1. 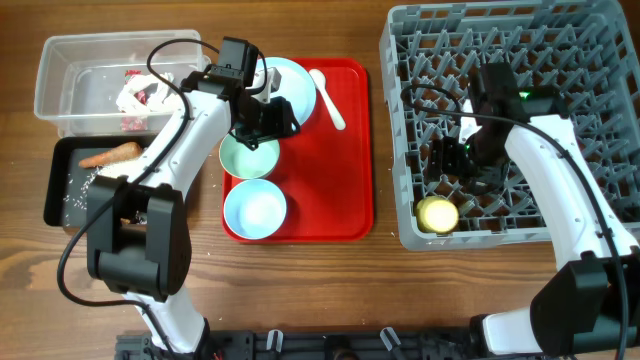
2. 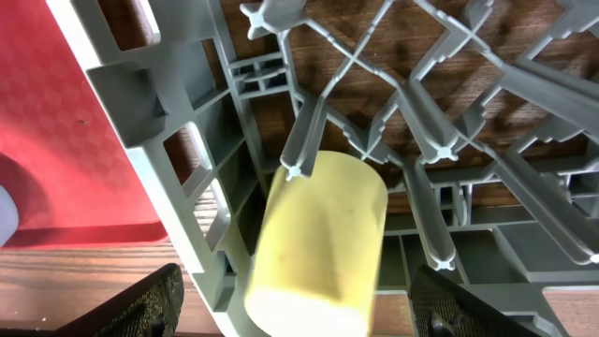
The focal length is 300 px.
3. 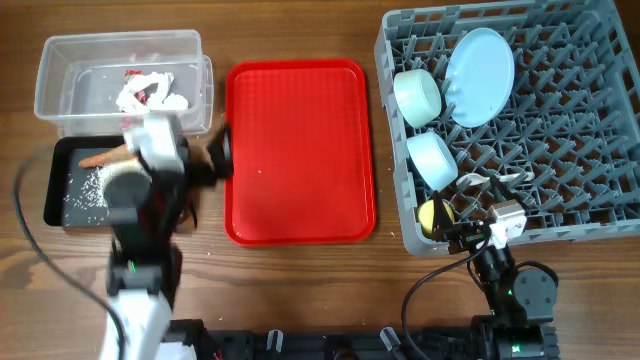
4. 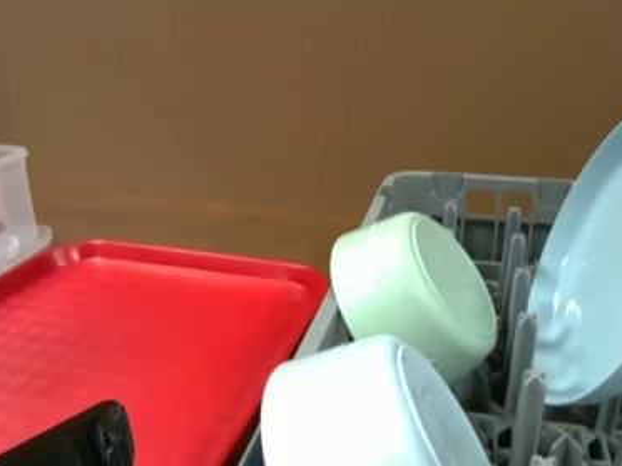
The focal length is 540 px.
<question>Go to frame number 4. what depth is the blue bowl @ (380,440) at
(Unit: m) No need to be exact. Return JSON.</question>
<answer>{"estimate_m": 0.18}</answer>
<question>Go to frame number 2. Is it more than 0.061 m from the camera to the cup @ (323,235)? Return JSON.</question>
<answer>{"estimate": true}</answer>
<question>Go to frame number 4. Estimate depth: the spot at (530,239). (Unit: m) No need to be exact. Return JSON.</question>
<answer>{"estimate_m": 0.48}</answer>
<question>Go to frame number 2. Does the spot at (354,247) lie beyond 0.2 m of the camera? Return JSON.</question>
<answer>{"estimate": false}</answer>
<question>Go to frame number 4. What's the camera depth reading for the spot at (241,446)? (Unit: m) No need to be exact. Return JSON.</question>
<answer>{"estimate_m": 0.34}</answer>
